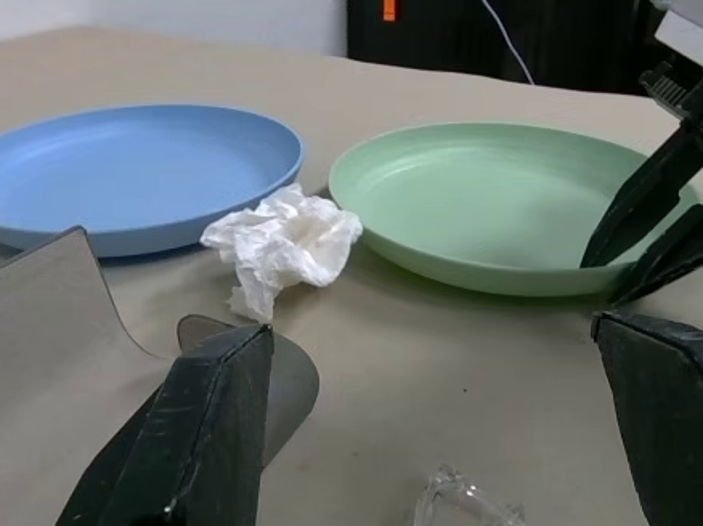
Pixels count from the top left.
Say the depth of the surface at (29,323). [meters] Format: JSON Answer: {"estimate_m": 0.199}
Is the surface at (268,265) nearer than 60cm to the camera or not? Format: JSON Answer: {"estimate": true}
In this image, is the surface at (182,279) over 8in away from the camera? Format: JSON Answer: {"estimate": true}
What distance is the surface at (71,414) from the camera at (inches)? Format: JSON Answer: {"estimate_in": 8.3}
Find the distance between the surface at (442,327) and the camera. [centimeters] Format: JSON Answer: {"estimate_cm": 27.2}
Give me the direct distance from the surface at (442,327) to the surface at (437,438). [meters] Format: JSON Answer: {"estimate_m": 0.064}
